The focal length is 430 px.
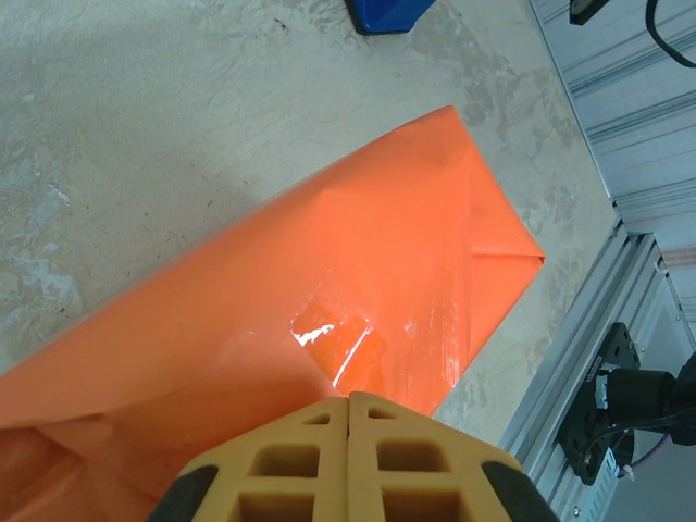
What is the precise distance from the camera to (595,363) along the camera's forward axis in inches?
18.69

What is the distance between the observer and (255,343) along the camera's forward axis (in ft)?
0.271

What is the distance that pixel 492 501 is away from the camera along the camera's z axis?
2.13 inches

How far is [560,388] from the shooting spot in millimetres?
437

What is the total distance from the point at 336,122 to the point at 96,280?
188 millimetres

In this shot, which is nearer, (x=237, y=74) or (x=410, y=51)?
(x=237, y=74)

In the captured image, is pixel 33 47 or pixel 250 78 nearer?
pixel 33 47

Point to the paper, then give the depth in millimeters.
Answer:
[359,250], 98 millimeters

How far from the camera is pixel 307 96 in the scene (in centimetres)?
29.4

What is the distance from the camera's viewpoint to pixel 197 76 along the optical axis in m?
0.248

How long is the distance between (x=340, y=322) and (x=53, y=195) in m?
0.177

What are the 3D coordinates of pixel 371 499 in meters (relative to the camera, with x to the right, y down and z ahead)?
(0.004, 0.032, 0.055)

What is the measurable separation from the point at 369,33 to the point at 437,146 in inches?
10.10

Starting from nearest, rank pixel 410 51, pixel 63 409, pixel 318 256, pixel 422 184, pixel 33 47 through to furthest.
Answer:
pixel 63 409
pixel 318 256
pixel 422 184
pixel 33 47
pixel 410 51

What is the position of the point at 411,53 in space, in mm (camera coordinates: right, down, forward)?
(59, -177, 366)

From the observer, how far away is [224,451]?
68 mm

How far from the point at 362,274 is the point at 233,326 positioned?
32 millimetres

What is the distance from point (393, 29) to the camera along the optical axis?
343 mm
